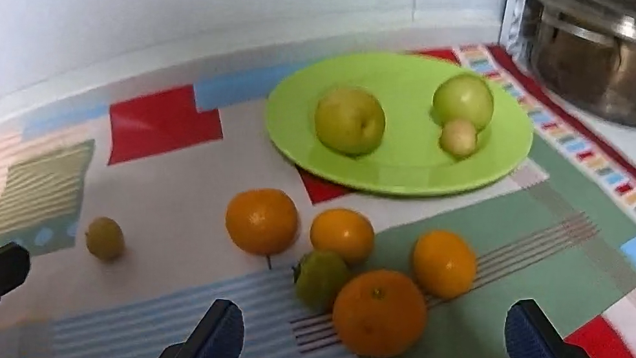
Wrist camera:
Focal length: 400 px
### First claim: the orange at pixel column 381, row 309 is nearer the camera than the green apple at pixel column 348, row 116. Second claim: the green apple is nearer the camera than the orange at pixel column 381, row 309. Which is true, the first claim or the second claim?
the first claim

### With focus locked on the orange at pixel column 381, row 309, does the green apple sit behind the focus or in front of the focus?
behind the focus

